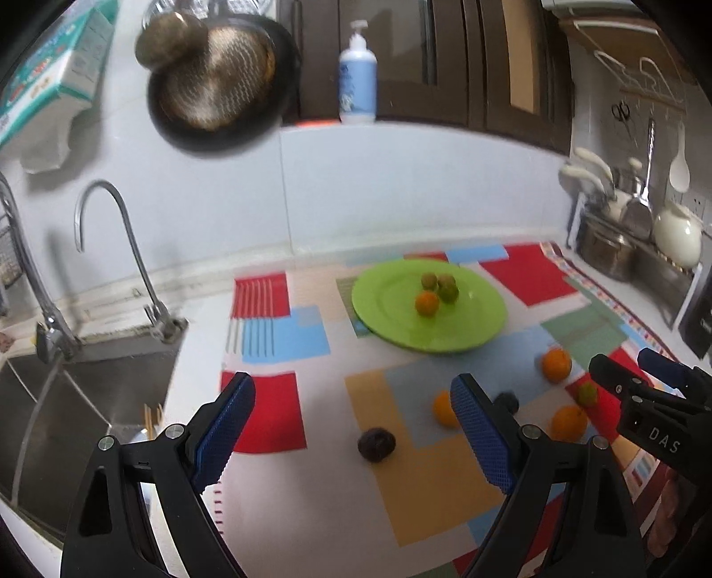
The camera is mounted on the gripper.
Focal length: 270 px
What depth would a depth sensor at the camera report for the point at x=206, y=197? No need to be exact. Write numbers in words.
thirty-six centimetres
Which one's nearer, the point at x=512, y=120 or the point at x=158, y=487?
the point at x=158, y=487
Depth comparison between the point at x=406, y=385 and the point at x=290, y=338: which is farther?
the point at x=290, y=338
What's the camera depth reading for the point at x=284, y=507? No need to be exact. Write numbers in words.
seventeen centimetres
